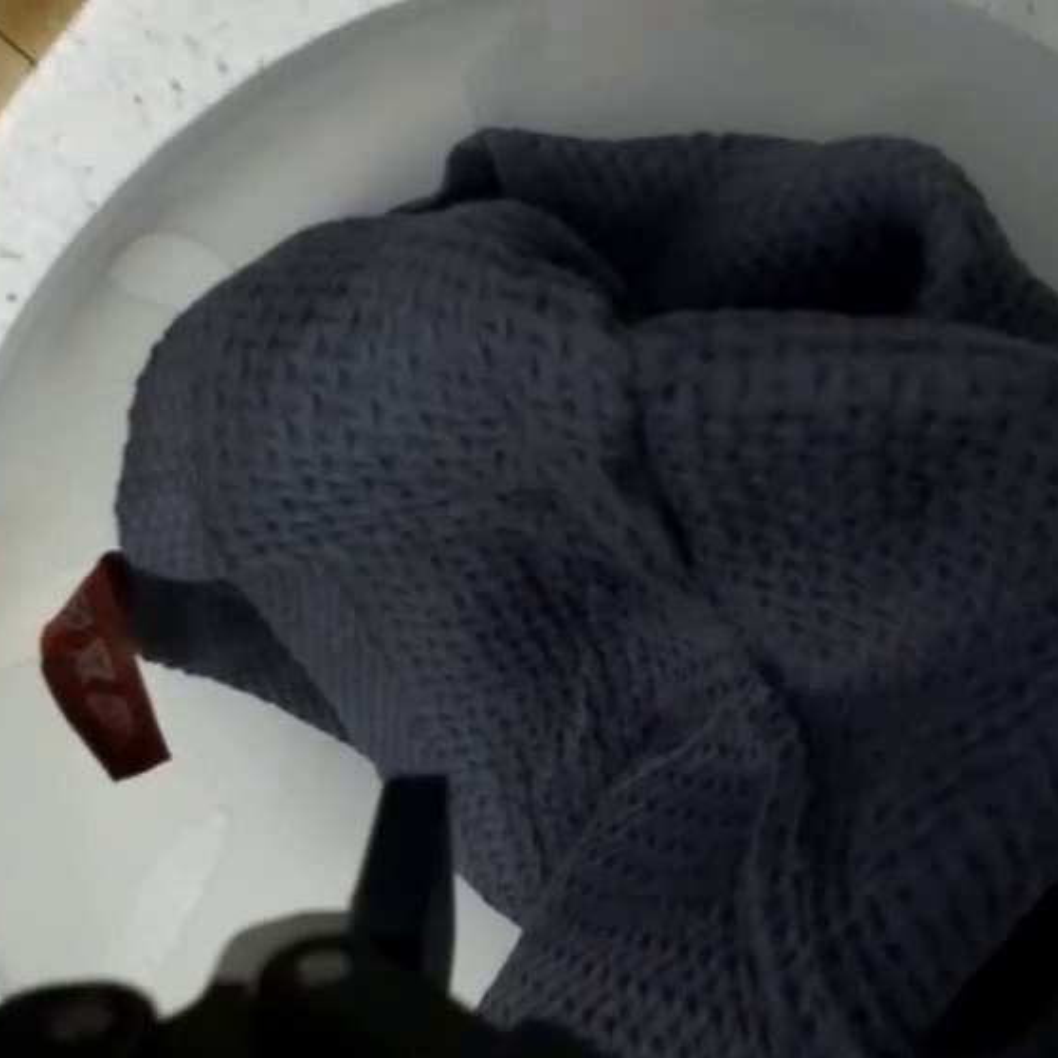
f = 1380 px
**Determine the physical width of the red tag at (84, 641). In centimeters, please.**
1.3 cm

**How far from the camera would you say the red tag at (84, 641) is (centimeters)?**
20.7 cm

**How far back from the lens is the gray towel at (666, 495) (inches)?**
7.0 in

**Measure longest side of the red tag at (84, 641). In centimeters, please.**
2.9 cm

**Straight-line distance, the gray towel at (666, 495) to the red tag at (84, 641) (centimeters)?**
9.2 cm

